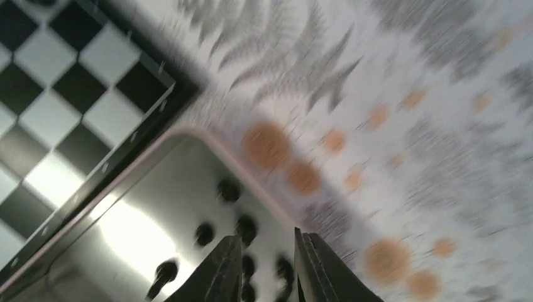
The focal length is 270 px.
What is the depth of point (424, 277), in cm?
23.7
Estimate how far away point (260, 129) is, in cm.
22.2
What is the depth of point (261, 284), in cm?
22.3
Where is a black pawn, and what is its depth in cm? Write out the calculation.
Location: (204, 234)
Opposite edges: (196, 242), (212, 226)
Size in the image = sqrt((212 - 196)^2 + (242 - 226)^2) = 23 px
True size: about 1.7 cm
Depth = focal length * true size / size in the image = 270 * 1.7 / 23 = 20.0 cm
